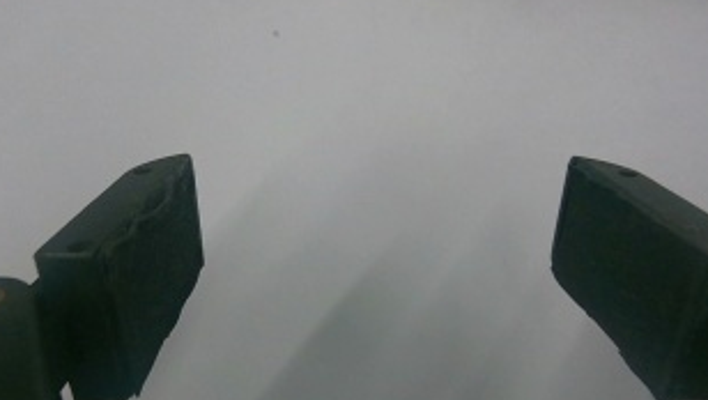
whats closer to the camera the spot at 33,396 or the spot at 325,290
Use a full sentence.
Out of the spot at 33,396 and the spot at 325,290, closest to the camera is the spot at 33,396.

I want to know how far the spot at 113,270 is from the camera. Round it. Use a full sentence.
From where the picture was taken, the spot at 113,270 is about 7 cm away.

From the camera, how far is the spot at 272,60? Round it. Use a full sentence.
Relative to the camera, the spot at 272,60 sits at a depth of 18 cm.

